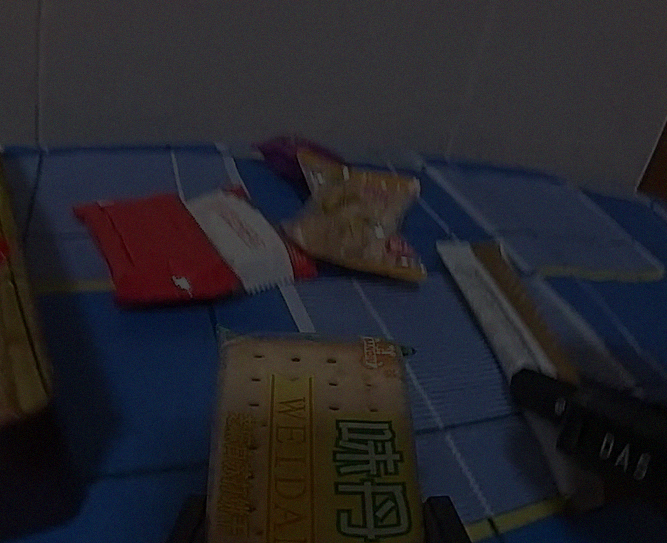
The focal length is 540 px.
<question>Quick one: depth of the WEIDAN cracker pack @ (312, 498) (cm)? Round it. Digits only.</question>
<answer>10</answer>
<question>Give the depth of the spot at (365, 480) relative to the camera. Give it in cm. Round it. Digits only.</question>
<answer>11</answer>
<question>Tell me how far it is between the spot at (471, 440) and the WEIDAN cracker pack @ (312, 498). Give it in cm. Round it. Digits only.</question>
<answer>13</answer>
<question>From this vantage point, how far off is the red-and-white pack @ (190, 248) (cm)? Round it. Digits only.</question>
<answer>26</answer>
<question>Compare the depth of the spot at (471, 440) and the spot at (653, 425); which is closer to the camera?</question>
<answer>spot at (653, 425)</answer>
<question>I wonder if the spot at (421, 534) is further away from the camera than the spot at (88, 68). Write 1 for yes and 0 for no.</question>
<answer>0</answer>
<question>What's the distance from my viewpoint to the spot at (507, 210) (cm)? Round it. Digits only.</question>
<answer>43</answer>
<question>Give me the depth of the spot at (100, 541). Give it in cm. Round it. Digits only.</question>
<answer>14</answer>
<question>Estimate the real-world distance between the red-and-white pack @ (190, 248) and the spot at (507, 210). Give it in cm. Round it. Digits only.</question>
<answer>28</answer>
